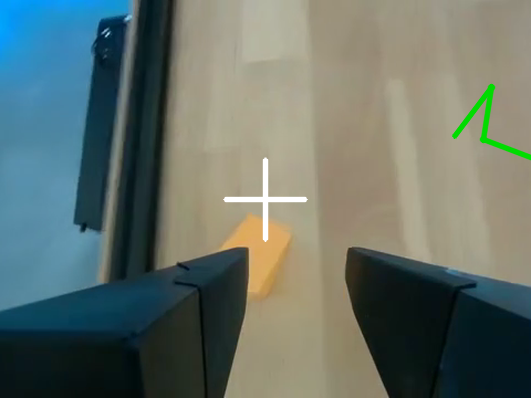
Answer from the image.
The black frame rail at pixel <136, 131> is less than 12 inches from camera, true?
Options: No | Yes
Yes
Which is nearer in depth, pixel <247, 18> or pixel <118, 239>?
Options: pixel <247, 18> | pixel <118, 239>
pixel <118, 239>
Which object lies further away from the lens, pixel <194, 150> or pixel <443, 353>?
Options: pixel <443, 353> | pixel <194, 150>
pixel <194, 150>
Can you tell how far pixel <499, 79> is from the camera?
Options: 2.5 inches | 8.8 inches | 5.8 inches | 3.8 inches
8.8 inches
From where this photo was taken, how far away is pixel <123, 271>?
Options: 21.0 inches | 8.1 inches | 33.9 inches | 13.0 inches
8.1 inches
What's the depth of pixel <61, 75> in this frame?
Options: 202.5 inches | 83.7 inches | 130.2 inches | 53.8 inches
53.8 inches
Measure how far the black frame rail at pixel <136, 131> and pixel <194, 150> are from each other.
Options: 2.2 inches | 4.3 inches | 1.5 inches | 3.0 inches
1.5 inches
